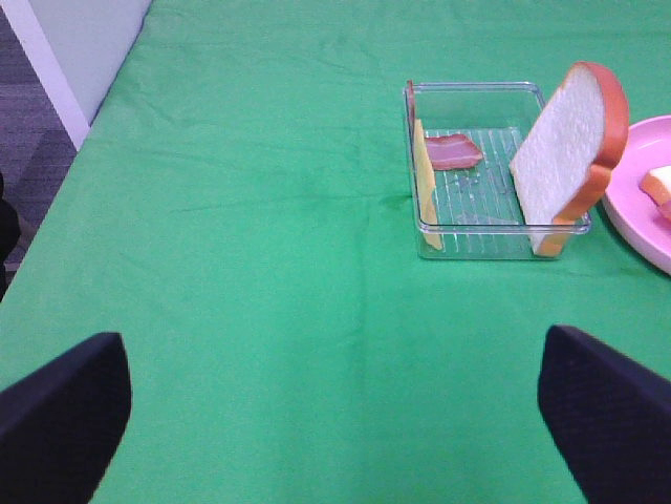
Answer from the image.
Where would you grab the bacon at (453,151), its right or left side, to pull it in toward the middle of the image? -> left
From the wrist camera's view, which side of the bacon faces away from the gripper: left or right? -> right
